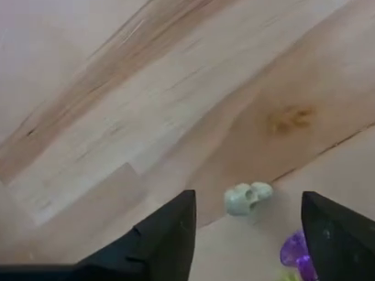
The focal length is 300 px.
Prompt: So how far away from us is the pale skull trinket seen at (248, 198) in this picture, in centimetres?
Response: 11.9 cm

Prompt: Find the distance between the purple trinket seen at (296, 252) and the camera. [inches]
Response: 4.7 in

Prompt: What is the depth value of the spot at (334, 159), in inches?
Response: 4.2 in

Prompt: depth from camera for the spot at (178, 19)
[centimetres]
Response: 11.2 cm

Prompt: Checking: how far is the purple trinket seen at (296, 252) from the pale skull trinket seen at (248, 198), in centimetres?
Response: 3.2 cm

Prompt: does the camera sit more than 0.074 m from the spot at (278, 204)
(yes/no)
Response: Yes

